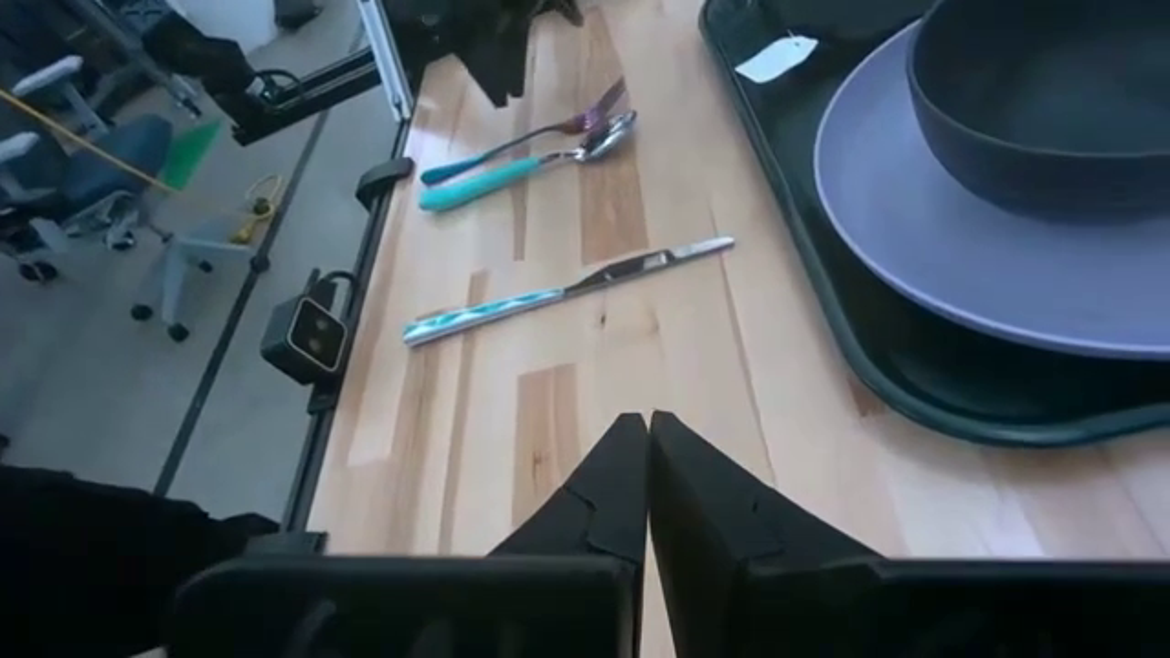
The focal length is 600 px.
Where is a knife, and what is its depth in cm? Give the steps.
Location: (441, 326)
Opposite edges: (402, 337), (729, 237)
Size in the image = sqrt((729 - 402)^2 + (337 - 237)^2) = 342 px
Physical size: about 22.7 cm
Distance from the camera = focal length * physical size / size in the image = 600 * 22.7 / 342 = 39.8 cm
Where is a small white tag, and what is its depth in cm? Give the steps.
Location: (790, 48)
Opposite edges: (747, 77), (809, 39)
Size in the image = sqrt((809 - 747)^2 + (77 - 39)^2) = 73 px
Physical size: about 5.2 cm
Distance from the camera = focal length * physical size / size in the image = 600 * 5.2 / 73 = 42.7 cm
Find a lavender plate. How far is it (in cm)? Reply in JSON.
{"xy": [1053, 284], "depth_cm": 25.8}
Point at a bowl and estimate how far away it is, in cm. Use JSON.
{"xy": [1037, 74], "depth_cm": 28.8}
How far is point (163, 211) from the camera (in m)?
2.589
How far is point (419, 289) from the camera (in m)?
0.449
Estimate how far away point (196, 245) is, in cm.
239.7
